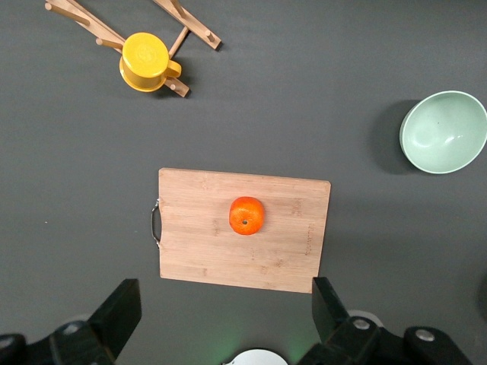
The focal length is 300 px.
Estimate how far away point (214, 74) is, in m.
0.538
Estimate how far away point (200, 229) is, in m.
0.597
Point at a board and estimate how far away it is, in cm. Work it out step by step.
Pixel: (202, 250)
Edges: (161, 222), (323, 237)
Span in the image = √((323 - 161)² + (237 - 222)²) = 163 px
Physical span ≈ 32.7 cm
Depth = focal length × physical span / span in the image = 300 × 32.7 / 163 = 60.2 cm
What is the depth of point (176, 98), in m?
0.553
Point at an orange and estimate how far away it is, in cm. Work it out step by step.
Pixel: (246, 218)
Edges: (246, 196), (246, 234)
Span in the image = 234 - 196 = 38 px
Physical span ≈ 7.0 cm
Depth = focal length × physical span / span in the image = 300 × 7.0 / 38 = 55.3 cm
